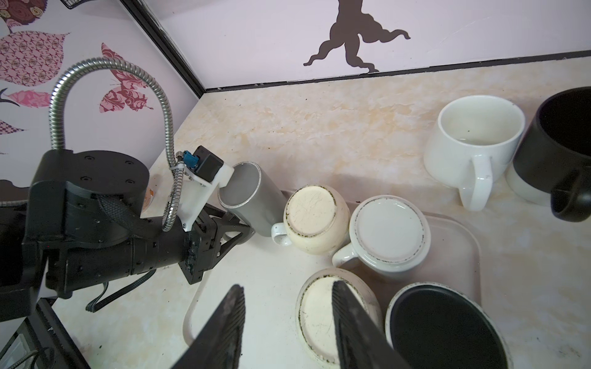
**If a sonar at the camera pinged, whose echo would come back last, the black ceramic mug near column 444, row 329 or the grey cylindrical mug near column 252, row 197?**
The grey cylindrical mug.

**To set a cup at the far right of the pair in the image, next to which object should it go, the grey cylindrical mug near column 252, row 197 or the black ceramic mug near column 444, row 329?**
The black ceramic mug.

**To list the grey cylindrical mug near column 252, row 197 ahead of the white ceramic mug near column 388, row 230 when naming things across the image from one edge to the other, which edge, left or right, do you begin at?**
Left.

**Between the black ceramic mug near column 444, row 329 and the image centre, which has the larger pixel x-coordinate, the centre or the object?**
The object.

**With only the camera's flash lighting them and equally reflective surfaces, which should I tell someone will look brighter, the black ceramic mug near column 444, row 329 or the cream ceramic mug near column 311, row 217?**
The black ceramic mug.

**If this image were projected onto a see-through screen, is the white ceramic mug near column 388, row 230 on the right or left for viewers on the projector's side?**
Right.

